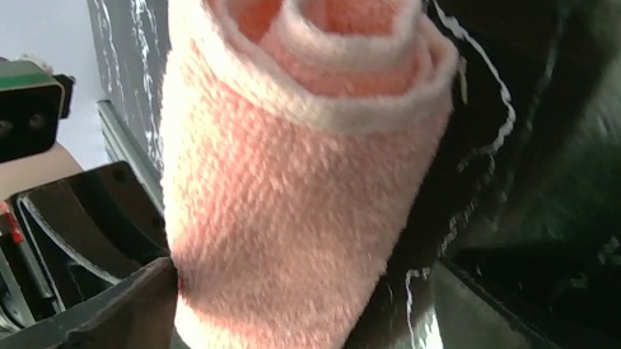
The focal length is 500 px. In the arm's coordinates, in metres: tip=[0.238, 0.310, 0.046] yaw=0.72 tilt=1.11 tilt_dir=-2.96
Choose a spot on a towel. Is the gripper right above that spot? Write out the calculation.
Towel: at (307, 105)
Going straight down, the gripper lands at: (304, 270)
Error right in the picture ≈ 0.030 m
Error up in the picture ≈ 0.057 m
Picture right, in the arm's axes = (cos(yaw), sin(yaw)) = (cos(0.72), sin(0.72)) = (0.752, 0.659)
Picture up, in the arm's axes = (-sin(yaw), cos(yaw)) = (-0.659, 0.752)
Move = error right × picture right + error up × picture up = 0.030 × (0.752, 0.659) + 0.057 × (-0.659, 0.752) = (-0.015, 0.063) m
Target = tip + move = (0.238, 0.310) + (-0.015, 0.063) = (0.223, 0.373) m
Length of the move = √((-0.015)² + 0.063²) = 0.065 m
Lined up (within 0.02 m)? 0.065 ≥ 0.02, so no
